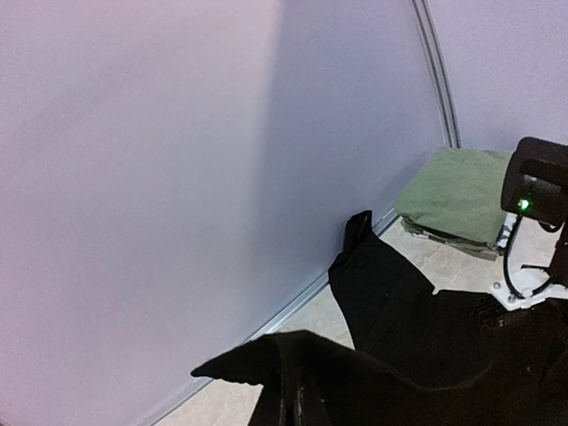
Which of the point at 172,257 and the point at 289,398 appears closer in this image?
the point at 289,398

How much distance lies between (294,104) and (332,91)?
0.081m

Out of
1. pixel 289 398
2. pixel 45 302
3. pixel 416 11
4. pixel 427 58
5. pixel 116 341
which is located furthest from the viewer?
pixel 427 58

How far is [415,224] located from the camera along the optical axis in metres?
0.588

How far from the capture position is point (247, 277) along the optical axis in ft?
1.842

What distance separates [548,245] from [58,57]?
79.7 centimetres

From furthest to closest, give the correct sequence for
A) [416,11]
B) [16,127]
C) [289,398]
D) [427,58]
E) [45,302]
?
[427,58] > [416,11] > [45,302] > [16,127] > [289,398]

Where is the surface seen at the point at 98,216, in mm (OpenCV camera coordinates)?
(-257, 5, 405)

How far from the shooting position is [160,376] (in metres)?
0.521

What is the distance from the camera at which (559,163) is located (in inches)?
7.70

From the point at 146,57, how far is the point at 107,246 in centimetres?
26.8

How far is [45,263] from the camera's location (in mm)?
377

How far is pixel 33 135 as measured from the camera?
32.8 cm

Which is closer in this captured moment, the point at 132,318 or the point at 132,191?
the point at 132,191

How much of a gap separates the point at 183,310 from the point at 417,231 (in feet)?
1.495

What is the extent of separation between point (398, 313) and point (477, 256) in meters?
0.184

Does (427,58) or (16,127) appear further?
(427,58)

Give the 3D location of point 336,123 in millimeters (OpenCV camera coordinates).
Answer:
(95, -161, 569)

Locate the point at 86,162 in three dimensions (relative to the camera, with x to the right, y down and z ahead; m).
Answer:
(-0.262, -0.068, 0.378)

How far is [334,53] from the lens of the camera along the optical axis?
52.5cm

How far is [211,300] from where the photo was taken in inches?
21.16

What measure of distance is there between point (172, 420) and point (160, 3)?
0.682 meters

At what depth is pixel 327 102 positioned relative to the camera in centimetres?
54.5
